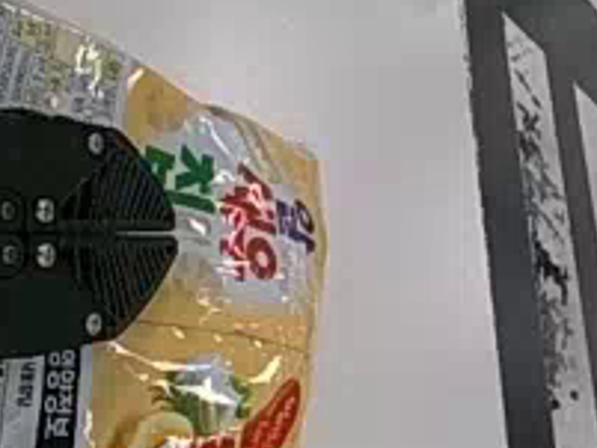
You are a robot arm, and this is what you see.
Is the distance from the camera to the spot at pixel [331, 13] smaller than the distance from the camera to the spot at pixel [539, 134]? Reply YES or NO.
YES

